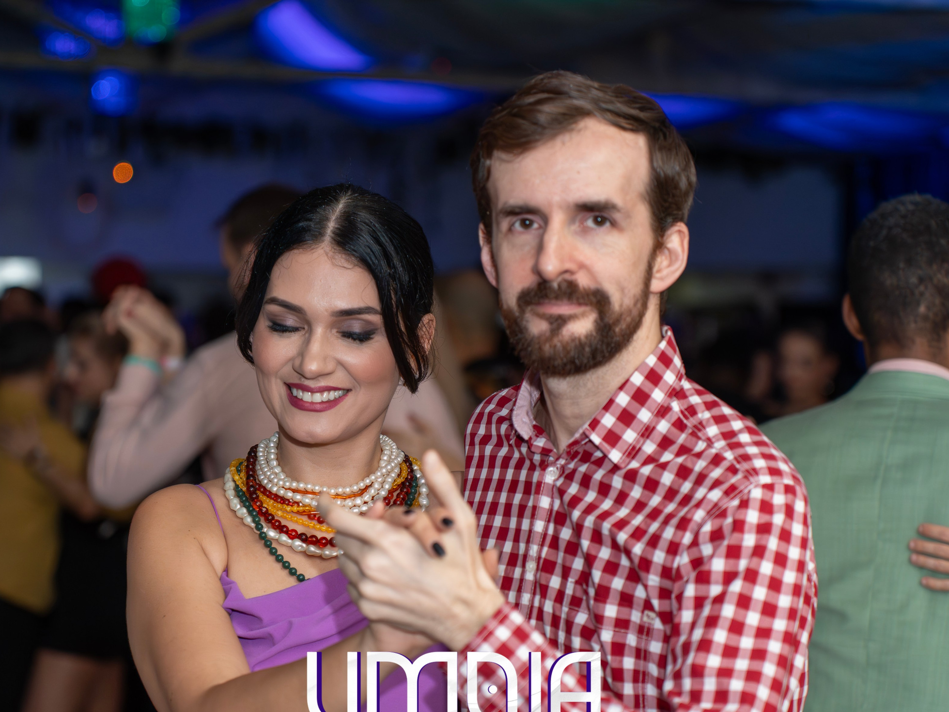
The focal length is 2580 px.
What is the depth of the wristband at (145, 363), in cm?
457.0
